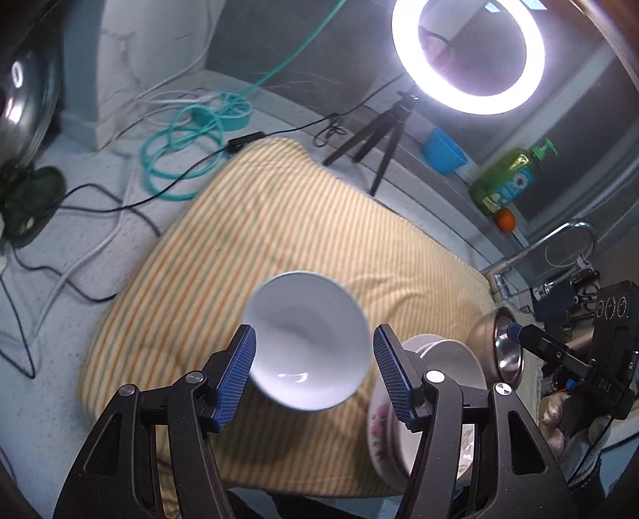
> depth from camera for the point at (115, 224)
Its depth is about 21.9 cm.
> Please compute the straight-line distance between the point at (425, 245) and the point at (215, 428).
Roughly 42.4 cm.
> Give the depth of the point at (215, 428) relative to the camera.
6.0 cm or so.
> From the camera, how far is the point at (296, 438)?
The point at (296, 438) sits about 18.5 cm away.
> What distance is the point at (287, 95) from the camera at?
Roughly 42.1 cm.
> Assess if the point at (194, 208) is at a larger distance from the camera than the point at (425, 245). Answer yes or no.
No.
> please estimate depth for the point at (146, 121)
It's about 30.4 cm away.
